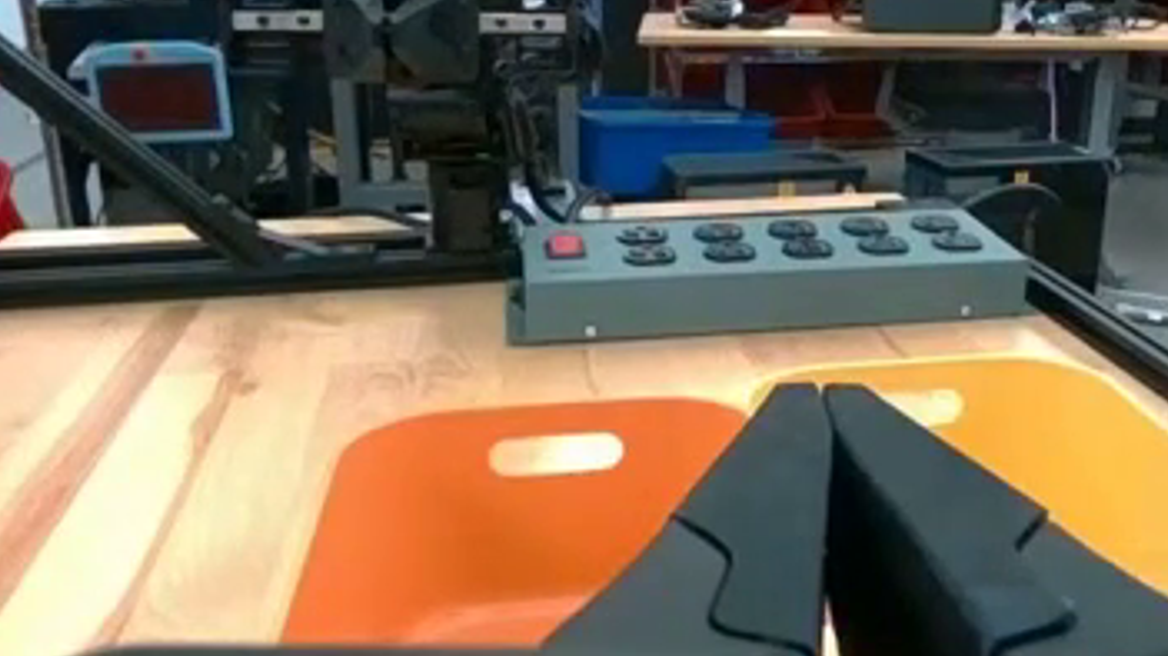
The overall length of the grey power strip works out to 31.5 centimeters.
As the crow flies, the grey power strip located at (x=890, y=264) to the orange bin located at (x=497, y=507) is 34.7 centimeters.
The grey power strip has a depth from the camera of 66.3 centimeters.
